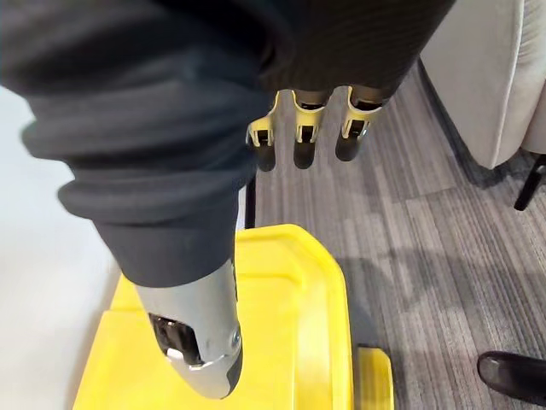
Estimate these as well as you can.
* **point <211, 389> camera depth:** 3 in
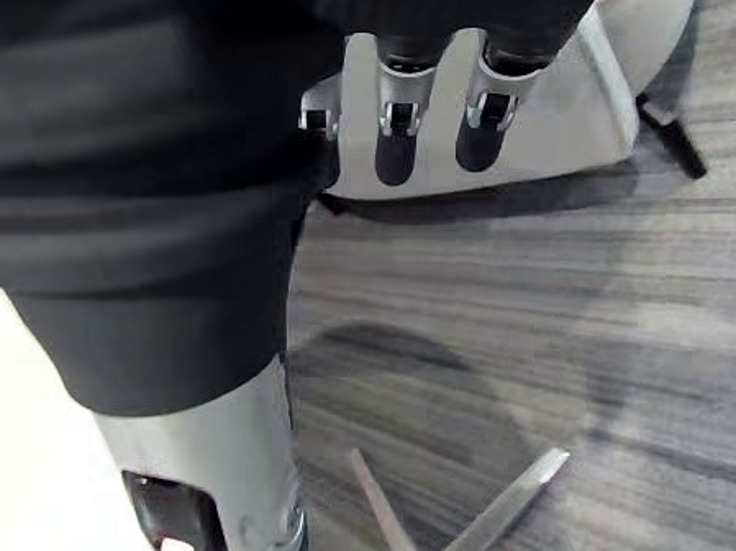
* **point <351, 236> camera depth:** 35 in
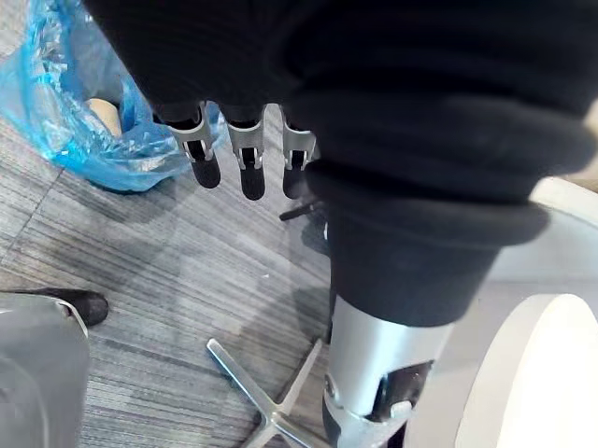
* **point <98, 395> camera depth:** 19 in
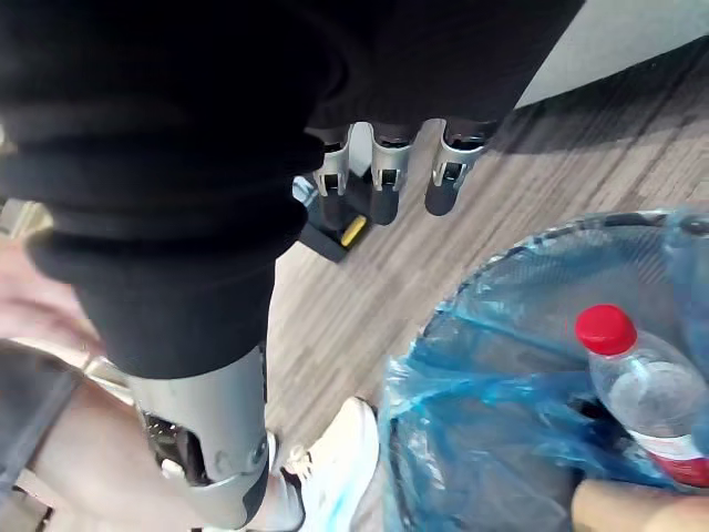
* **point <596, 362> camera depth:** 9 in
